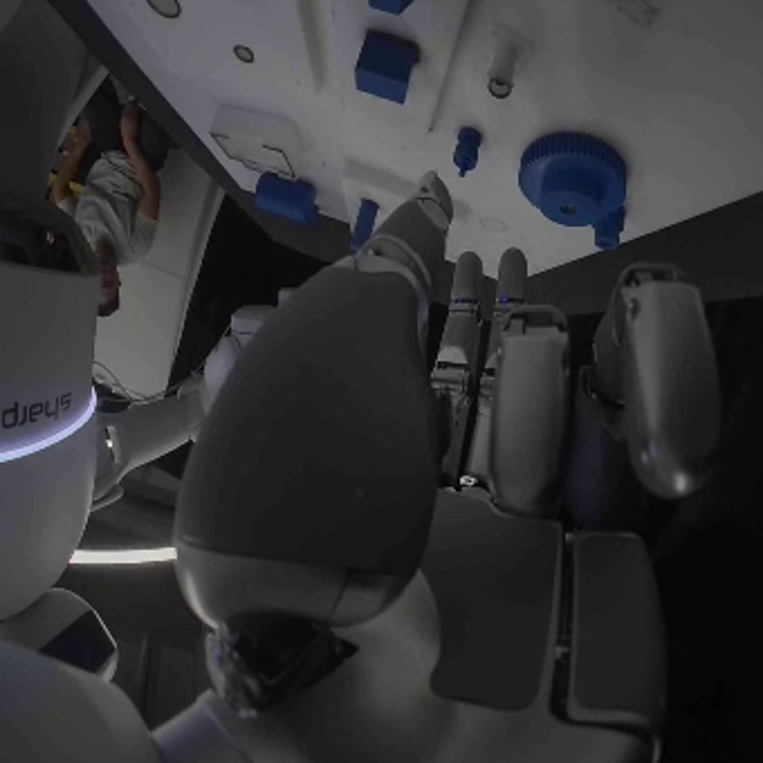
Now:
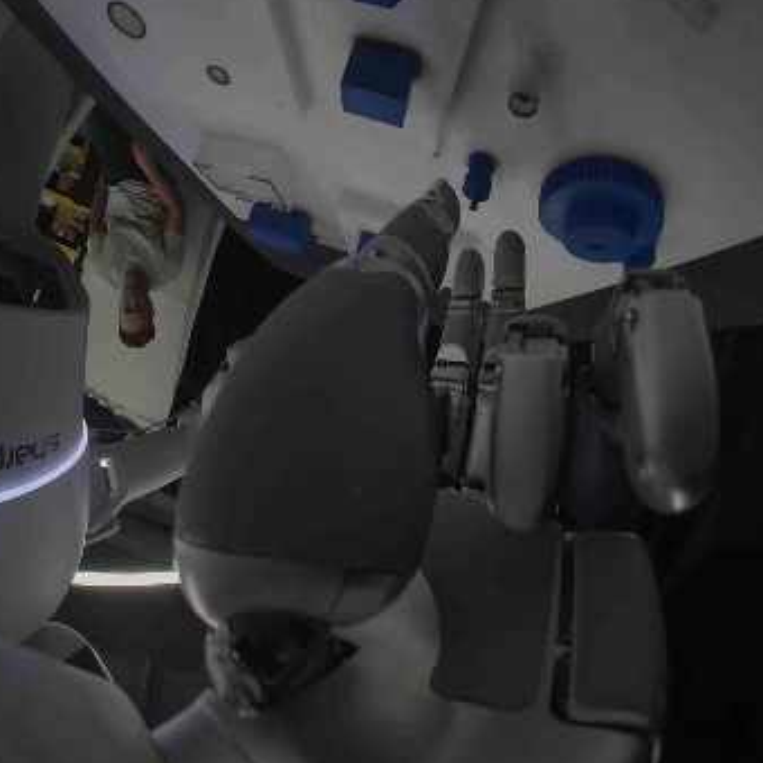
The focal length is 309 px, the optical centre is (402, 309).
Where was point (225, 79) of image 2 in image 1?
[249, 58]
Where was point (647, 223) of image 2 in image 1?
[612, 191]
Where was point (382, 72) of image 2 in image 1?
[388, 59]
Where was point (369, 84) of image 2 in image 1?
[378, 68]
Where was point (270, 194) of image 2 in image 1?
[280, 162]
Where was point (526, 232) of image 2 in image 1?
[508, 200]
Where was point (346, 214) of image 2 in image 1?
[350, 183]
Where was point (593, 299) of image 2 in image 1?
[575, 268]
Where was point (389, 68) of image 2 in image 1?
[394, 56]
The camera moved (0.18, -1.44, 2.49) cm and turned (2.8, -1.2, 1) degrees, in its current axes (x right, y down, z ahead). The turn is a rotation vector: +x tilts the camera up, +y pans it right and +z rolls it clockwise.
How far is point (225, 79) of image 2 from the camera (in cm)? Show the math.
Match in image 1: (249, 58)
Lens distortion: too large to triangulate
Depth: about 11.5 cm
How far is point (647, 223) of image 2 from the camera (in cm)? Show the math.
Match in image 1: (612, 191)
Lens distortion: too large to triangulate
Depth: about 11.3 cm
